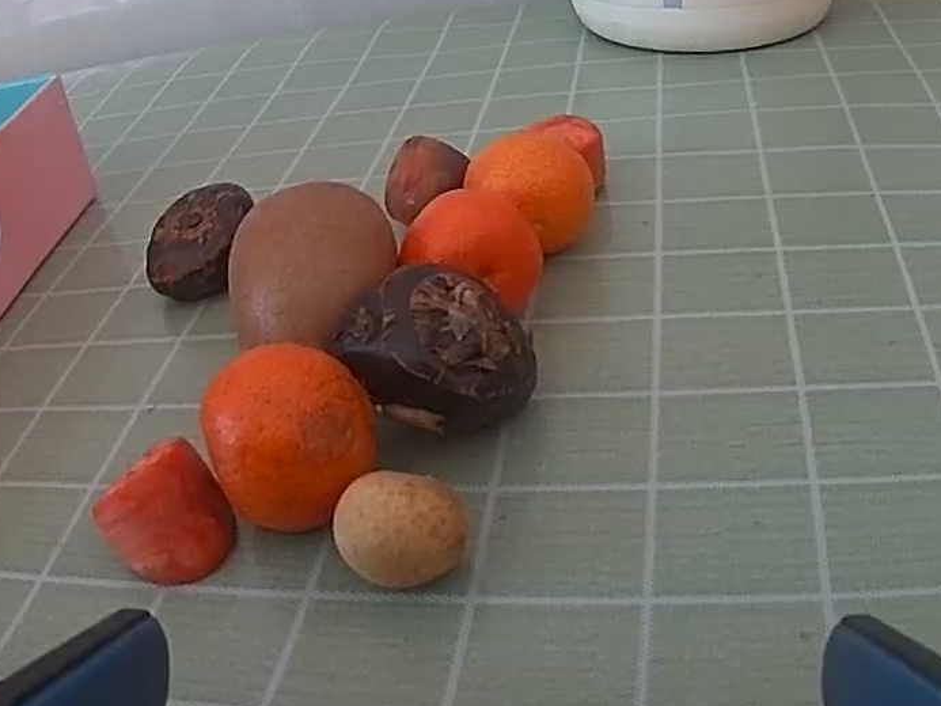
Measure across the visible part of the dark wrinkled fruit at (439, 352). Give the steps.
True size ≈ 4.3 cm
Edge pixels: (383, 281), (496, 423)
Apparent size = √((496 - 383)² + (423 - 281)²) = 181 px
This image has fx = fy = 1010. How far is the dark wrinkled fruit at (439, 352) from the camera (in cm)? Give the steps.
Depth = focal length × true size / apparent size = 1010 × 4.3 / 181 = 24.0 cm
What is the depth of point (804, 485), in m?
0.221
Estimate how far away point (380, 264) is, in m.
0.258
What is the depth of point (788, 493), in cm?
22.0
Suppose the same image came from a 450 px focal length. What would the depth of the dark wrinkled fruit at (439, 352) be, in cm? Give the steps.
Depth = focal length × true size / apparent size = 450 × 4.3 / 181 = 10.7 cm
